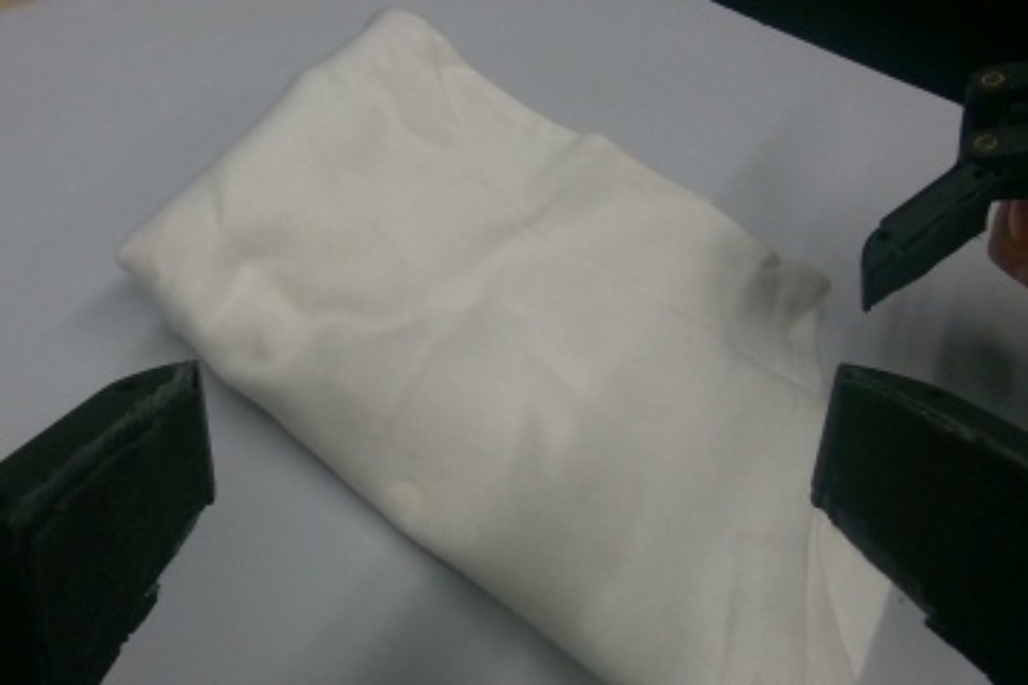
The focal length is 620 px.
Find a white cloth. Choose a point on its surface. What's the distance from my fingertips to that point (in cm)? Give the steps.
Where the fingertips would meet: pixel (510, 384), depth ≈ 11.4 cm
White cloth: pixel (495, 315), depth ≈ 18.0 cm
Ahead = object depth - fingertip depth = 18.0 - 11.4 = 6.6 cm
Right of the fingertips ≈ 0.1 cm
Down from the fingertips ≈ -1.5 cm
Total distance = √(ahead² + right² + down²) = √(6.6² + 0.1² + (-1.5)²) = 6.8 cm
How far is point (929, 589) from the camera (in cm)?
6.6
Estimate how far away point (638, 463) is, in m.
0.155
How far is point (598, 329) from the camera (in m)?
0.180
